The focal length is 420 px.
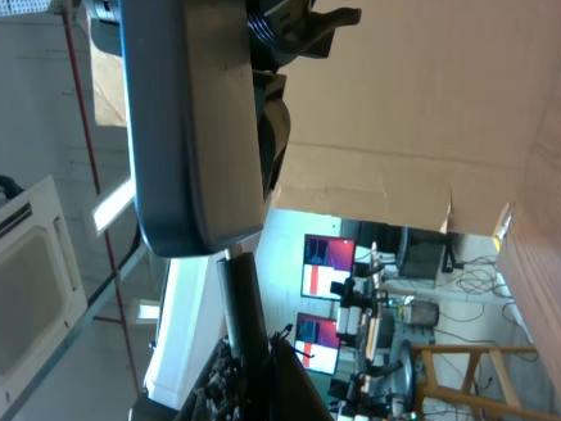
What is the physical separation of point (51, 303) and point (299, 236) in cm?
195.9

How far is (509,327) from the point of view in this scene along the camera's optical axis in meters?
2.868

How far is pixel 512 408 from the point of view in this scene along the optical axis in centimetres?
194.2

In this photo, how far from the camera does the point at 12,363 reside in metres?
2.237

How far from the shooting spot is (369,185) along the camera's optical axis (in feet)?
2.667

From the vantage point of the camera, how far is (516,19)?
26.10 inches

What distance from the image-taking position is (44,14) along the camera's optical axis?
9.305 ft

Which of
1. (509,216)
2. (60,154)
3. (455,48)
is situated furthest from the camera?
(60,154)

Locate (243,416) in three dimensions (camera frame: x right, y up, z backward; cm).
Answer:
(-0.6, -3.1, -6.2)

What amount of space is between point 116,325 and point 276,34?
427.0 cm

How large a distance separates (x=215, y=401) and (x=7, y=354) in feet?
8.841

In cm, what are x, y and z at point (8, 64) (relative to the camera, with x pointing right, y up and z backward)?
(-175.6, 94.1, -259.3)

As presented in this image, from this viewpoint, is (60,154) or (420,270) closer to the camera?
(60,154)

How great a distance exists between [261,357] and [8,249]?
8.346 ft

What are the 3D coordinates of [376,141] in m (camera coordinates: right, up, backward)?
(0.177, 0.127, -0.775)

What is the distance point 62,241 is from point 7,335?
0.627 meters

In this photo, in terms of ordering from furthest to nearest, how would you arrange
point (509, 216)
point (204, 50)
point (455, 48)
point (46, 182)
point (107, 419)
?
point (107, 419) → point (46, 182) → point (509, 216) → point (455, 48) → point (204, 50)

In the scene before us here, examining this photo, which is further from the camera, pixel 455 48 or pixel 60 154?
pixel 60 154

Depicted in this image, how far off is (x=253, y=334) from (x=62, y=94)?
139.17 inches

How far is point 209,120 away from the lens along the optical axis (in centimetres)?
6.0

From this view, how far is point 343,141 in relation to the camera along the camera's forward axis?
786 millimetres

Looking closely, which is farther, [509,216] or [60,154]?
[60,154]

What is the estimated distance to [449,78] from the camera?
0.714 metres
